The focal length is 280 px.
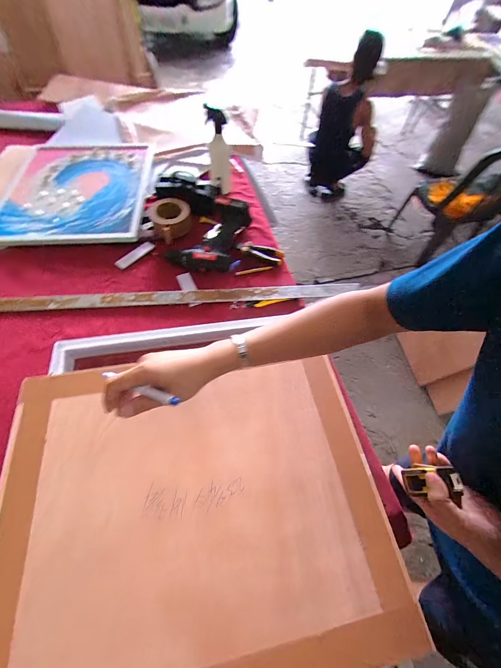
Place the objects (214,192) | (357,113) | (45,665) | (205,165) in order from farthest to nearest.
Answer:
(357,113)
(205,165)
(214,192)
(45,665)

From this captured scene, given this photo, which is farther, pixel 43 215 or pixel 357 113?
pixel 357 113

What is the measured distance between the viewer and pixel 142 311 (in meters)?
0.68

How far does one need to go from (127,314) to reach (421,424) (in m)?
1.37

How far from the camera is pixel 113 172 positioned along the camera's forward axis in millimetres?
909

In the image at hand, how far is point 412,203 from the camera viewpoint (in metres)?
2.10

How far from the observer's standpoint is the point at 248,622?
0.37 m

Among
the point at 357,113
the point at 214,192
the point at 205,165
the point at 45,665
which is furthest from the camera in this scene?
the point at 357,113

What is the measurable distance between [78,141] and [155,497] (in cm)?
134.4

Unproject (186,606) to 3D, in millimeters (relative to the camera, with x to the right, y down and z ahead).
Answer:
(-87, 367, 374)

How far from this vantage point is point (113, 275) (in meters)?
0.74

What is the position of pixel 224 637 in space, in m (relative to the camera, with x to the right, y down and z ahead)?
(-0.033, 0.395, 0.360)

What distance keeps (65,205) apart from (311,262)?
143.2 centimetres

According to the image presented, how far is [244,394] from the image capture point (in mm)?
553

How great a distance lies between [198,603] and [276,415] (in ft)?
0.96

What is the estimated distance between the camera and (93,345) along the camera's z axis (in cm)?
58.1

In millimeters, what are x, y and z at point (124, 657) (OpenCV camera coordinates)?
(-156, 401, 343)

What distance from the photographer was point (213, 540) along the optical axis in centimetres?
41.8

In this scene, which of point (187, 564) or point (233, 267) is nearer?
point (187, 564)

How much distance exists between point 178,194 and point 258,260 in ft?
1.06

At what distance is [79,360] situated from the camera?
24.13 inches

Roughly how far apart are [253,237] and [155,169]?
473 mm

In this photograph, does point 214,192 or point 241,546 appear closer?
point 241,546
